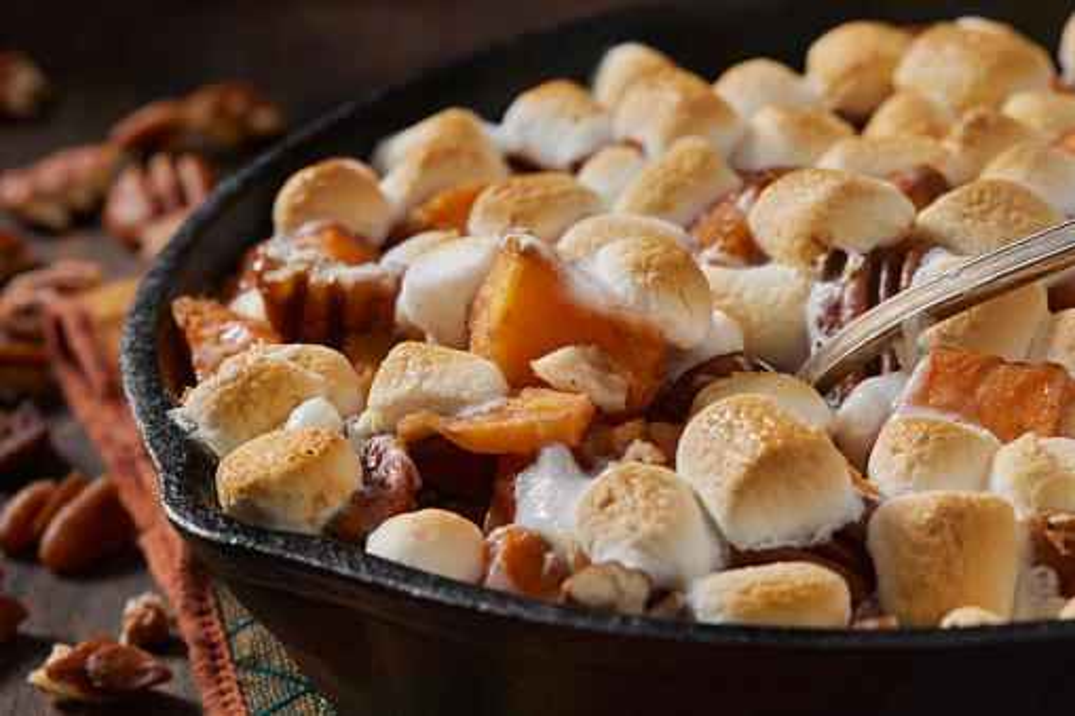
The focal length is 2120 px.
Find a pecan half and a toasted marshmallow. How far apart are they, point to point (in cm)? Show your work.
Pecan half: at (203, 121), depth: about 44.6 cm
Toasted marshmallow: at (267, 393), depth: about 25.5 cm
Offset across the image: about 6.6 cm
Depth offset = 44.6 - 25.5 = 19.1 cm
Straight-line distance = sqrt(offset across the image^2 + depth offset^2) = sqrt(6.6^2 + 19.1^2) = 20.2 cm
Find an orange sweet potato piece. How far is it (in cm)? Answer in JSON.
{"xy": [510, 423], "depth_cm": 24.2}
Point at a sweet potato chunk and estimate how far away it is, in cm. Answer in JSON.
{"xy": [558, 322], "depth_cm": 25.0}
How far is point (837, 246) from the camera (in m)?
0.27
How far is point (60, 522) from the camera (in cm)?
31.2
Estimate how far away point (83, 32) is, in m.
0.52
